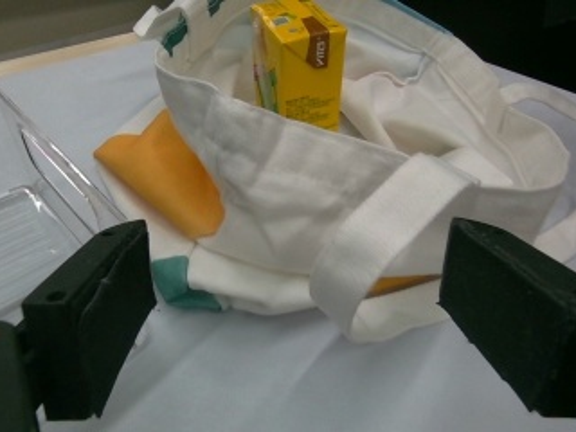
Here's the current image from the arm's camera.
The point at (537, 231) has a depth from the camera of 0.202 m.
Of the two, the point at (105, 238) and the point at (35, 220), the farther is the point at (35, 220).
Along the camera's viewing axis, the point at (294, 184) is 0.188 m out.
